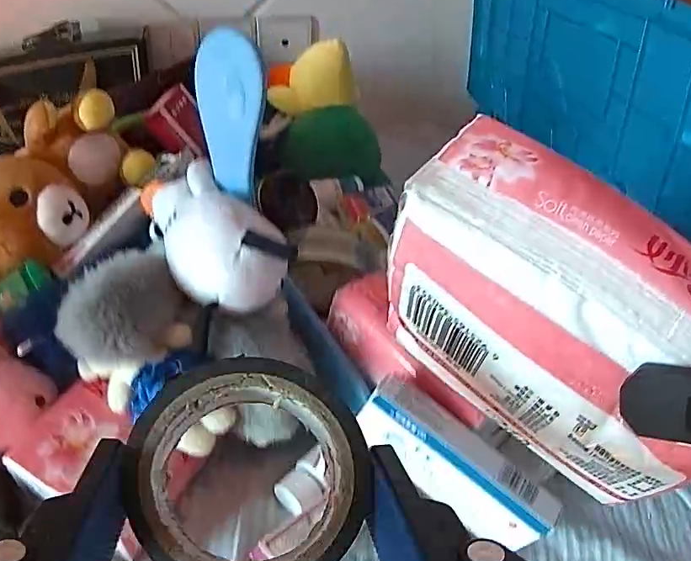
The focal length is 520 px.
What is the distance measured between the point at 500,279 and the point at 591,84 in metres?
0.347

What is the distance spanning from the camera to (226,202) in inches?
10.69

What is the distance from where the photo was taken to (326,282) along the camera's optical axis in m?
0.337

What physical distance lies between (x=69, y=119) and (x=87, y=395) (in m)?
0.230

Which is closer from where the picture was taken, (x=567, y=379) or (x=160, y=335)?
(x=567, y=379)

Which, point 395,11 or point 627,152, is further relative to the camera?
point 395,11

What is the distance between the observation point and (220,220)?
26.3 cm

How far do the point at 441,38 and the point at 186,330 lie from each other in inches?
28.13

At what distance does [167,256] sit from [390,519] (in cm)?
22.0

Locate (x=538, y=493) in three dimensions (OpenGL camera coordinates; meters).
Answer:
(0.105, -0.106, -0.240)

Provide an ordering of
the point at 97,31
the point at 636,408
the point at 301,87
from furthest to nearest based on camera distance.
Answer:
the point at 97,31
the point at 301,87
the point at 636,408

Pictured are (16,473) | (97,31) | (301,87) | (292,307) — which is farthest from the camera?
(97,31)

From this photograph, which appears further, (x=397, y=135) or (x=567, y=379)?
(x=397, y=135)

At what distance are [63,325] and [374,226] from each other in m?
0.246

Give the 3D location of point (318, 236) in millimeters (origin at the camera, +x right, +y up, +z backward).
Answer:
(-19, 31, -365)

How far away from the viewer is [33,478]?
0.752 ft

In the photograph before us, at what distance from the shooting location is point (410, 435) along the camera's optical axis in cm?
25.1

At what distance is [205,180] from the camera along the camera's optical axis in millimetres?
299

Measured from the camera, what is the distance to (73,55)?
531 millimetres

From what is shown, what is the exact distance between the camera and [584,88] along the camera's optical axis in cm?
39.1

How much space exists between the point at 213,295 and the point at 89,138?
21.2 centimetres

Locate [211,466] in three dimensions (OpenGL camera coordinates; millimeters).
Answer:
(-83, -119, -308)

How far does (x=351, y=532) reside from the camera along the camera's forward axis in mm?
104
